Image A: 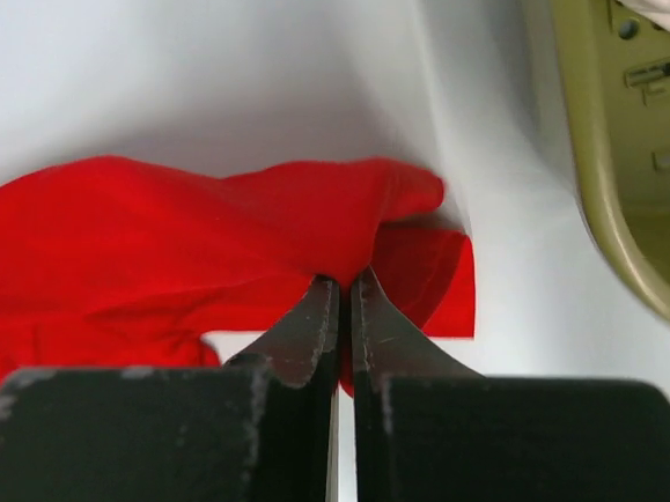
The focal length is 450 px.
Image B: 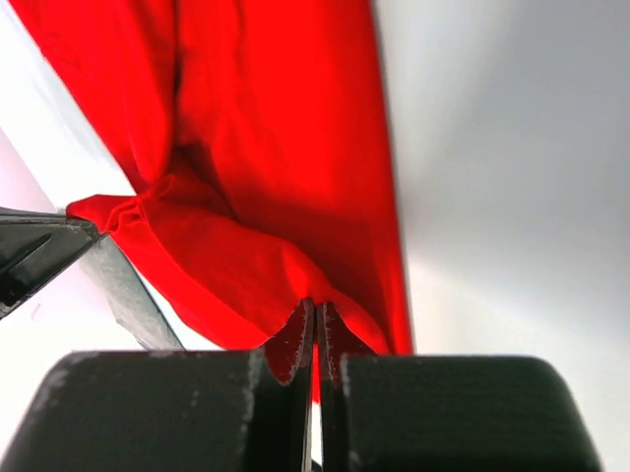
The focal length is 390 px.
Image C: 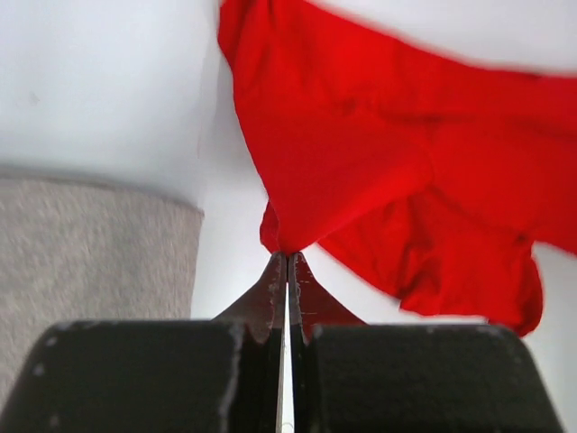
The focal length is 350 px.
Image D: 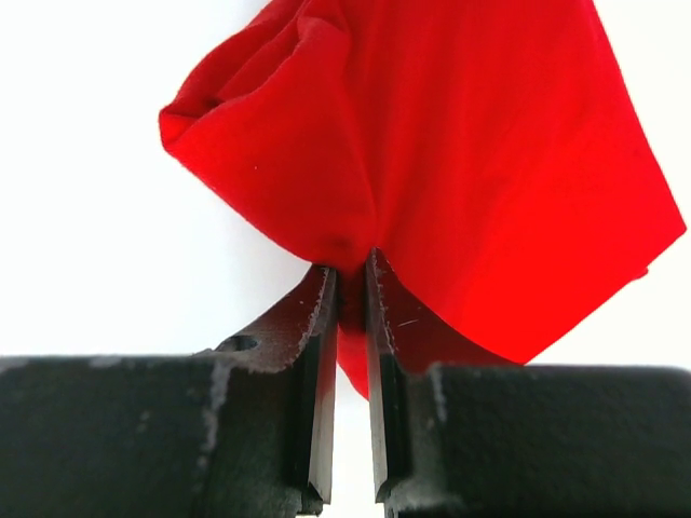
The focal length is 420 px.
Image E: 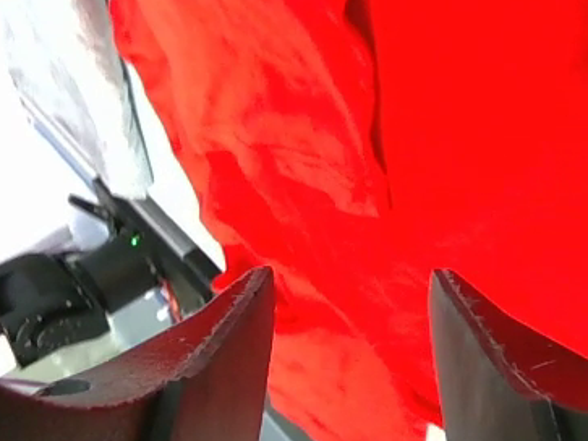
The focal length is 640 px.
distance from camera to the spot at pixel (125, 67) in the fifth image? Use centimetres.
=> Its depth is about 47.5 cm.
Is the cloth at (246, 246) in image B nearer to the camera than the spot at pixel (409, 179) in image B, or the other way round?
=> That would be the spot at pixel (409, 179) in image B.
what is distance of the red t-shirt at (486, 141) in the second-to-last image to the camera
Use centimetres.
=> Looks like 20.8 cm.
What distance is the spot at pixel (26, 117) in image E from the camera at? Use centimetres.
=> It's 82.0 cm away.
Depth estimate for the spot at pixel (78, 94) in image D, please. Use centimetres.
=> Roughly 17.4 cm.
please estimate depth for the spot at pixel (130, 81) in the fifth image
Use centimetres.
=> Close to 48.6 cm.
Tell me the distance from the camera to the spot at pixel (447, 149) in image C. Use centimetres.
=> About 34.6 cm from the camera.
